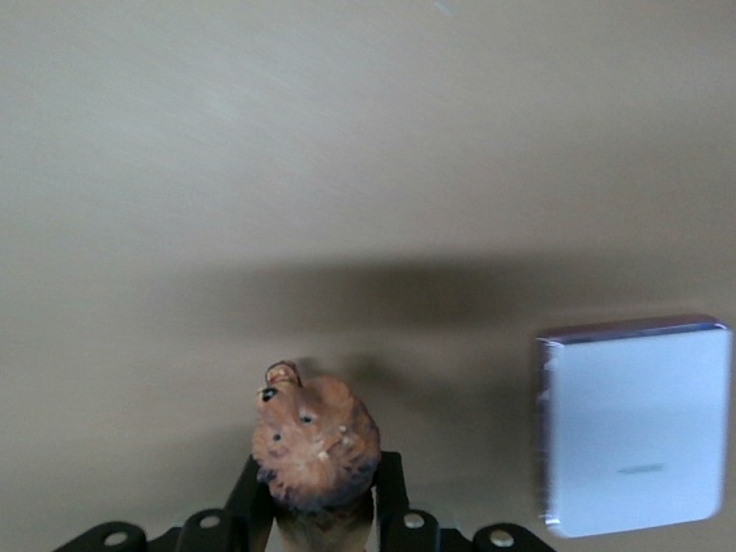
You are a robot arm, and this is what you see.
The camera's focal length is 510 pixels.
<question>Which object lies further away from the lens, the lion statue at pixel (313, 449) or the spot at (381, 112)?
Options: the spot at (381, 112) | the lion statue at pixel (313, 449)</question>
<answer>the spot at (381, 112)</answer>
<question>From the camera's point of view, is the spot at (64, 364) more than 10 in away?
Options: Yes | No</question>
<answer>No</answer>
<question>Please tell me the depth of the spot at (68, 533) as seen from the camera.
Options: 14.8 in | 8.3 in | 4.7 in</question>
<answer>8.3 in</answer>
<question>Let me check the distance from the lion statue at pixel (313, 449) to the spot at (517, 343).
Options: 4.4 in | 2.9 in</question>
<answer>4.4 in</answer>
<question>Give the depth of the spot at (222, 150) relative to the camera.
Options: 7.5 in | 13.5 in</question>
<answer>7.5 in</answer>
